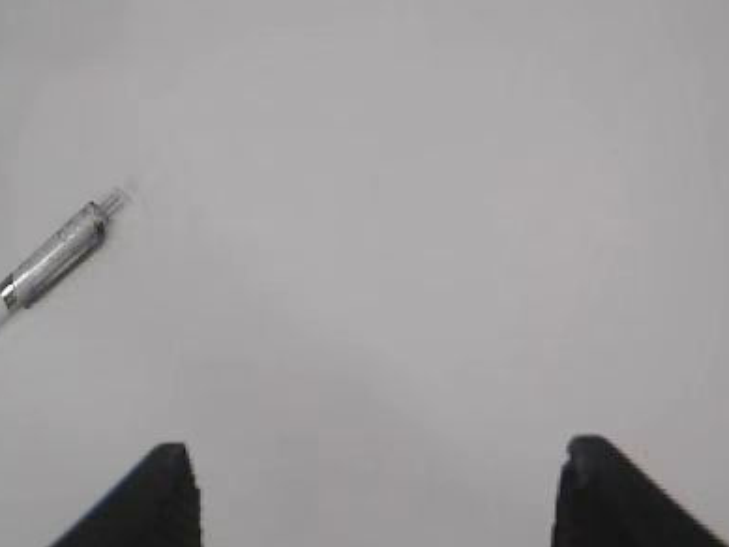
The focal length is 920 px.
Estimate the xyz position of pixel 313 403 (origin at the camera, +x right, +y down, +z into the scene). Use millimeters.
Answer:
(-21, 54, 380)

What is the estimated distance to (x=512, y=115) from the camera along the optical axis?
407 millimetres

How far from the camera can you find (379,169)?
39.9 centimetres

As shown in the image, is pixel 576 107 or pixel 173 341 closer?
pixel 173 341

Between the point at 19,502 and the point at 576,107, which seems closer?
the point at 19,502

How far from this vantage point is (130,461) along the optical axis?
1.220ft

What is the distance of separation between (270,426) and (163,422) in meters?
0.043

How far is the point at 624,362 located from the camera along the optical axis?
391 millimetres

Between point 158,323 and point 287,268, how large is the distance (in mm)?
58

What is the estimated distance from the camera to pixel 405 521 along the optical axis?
1.228ft

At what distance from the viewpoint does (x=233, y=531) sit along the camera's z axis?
1.212 ft

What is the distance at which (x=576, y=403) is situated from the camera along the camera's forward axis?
0.387 meters

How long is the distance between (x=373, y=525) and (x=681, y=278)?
16.9 centimetres

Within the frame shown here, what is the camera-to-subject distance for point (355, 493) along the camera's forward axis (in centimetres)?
37.5

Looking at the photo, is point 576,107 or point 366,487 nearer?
point 366,487

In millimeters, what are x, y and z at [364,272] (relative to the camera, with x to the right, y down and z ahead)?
(0, 0, 391)

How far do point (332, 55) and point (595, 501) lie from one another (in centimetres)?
33.2

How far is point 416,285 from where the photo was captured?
391mm

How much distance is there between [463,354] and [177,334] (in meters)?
0.120

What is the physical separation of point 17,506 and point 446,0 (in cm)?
28.0

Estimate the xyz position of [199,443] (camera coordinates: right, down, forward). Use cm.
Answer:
(-6.7, 6.9, 37.5)
